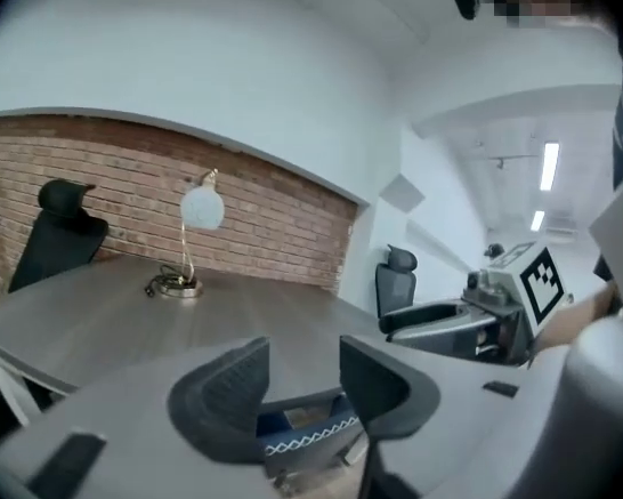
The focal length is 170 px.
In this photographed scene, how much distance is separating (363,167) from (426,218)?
91.4 centimetres

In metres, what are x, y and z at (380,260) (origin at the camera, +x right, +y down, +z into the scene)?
(0.504, 0.082, 1.206)

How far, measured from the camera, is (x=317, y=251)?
1.159m

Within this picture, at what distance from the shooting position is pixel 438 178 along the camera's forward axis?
1642mm

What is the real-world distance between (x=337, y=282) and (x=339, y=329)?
0.761m

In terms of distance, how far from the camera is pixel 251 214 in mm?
912

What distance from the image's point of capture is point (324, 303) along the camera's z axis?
797mm

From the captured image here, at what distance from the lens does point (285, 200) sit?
1.005 meters

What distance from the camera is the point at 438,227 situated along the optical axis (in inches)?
67.88

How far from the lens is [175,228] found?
71.7cm

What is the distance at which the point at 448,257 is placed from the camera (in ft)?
7.225

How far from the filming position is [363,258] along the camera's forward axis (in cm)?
115.2

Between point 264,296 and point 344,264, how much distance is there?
2.505 ft

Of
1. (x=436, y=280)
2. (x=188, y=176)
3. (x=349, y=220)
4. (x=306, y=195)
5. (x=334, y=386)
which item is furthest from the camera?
(x=436, y=280)

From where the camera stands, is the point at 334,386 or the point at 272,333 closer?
the point at 334,386

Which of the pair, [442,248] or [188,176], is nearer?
[188,176]

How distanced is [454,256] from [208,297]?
303.9 centimetres

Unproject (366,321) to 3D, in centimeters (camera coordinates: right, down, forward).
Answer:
(23.1, 29.7, 66.3)

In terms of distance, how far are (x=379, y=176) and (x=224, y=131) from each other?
1.011 metres

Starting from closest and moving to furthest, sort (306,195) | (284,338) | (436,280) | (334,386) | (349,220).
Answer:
1. (334,386)
2. (284,338)
3. (306,195)
4. (349,220)
5. (436,280)

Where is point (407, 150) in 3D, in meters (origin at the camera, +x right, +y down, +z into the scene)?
(0.689, -0.708, 1.044)

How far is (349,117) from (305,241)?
938mm

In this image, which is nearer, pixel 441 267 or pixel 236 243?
pixel 236 243
